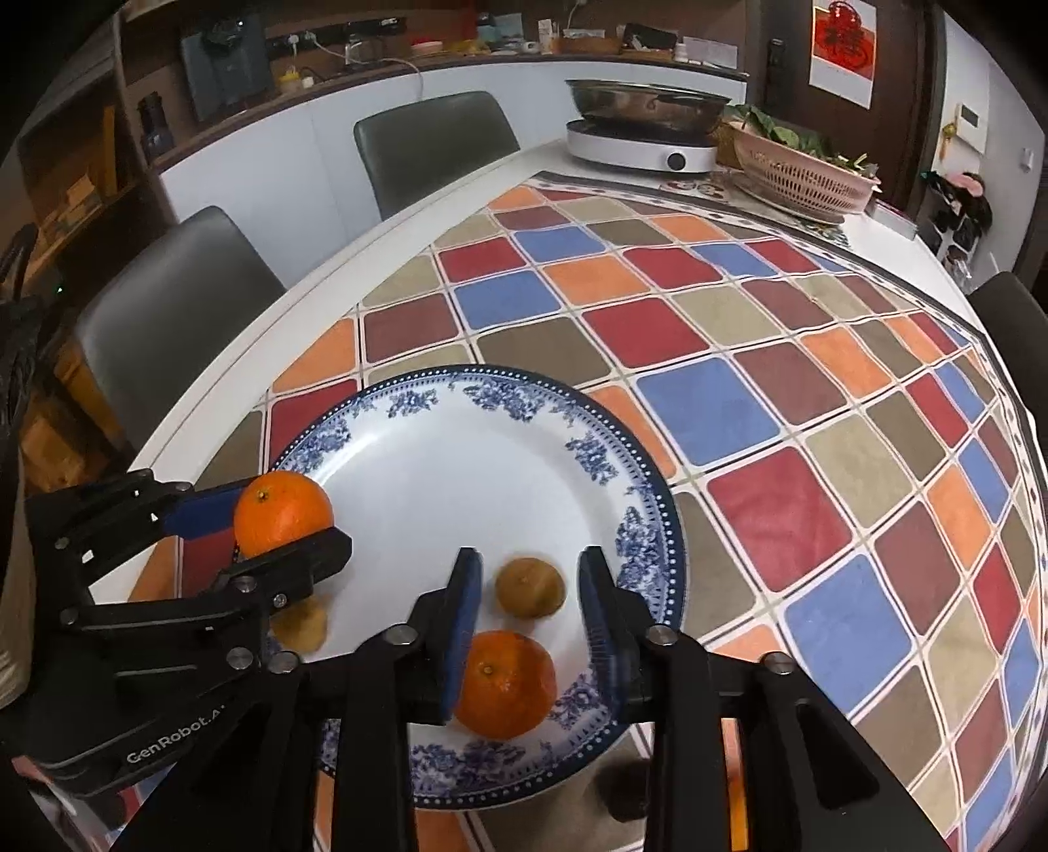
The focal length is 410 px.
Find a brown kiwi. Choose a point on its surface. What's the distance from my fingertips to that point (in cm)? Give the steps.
Where the fingertips would meet: pixel (533, 563), depth ≈ 12.9 cm
Brown kiwi: pixel (529, 587), depth ≈ 14.6 cm
Forward = object depth - fingertip depth = 14.6 - 12.9 = 1.7 cm
Right of the fingertips ≈ -0.1 cm
Down from the fingertips ≈ 1.4 cm
Straight-line distance = √(forward² + right² + down²) = √(1.7² + (-0.1)² + 1.4²) = 2.2 cm
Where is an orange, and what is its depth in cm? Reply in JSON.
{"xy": [507, 693], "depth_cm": 11.1}
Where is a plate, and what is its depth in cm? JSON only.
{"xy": [504, 463], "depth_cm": 19.9}
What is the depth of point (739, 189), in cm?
46.5
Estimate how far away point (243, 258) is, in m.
0.520
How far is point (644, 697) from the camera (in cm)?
6.4
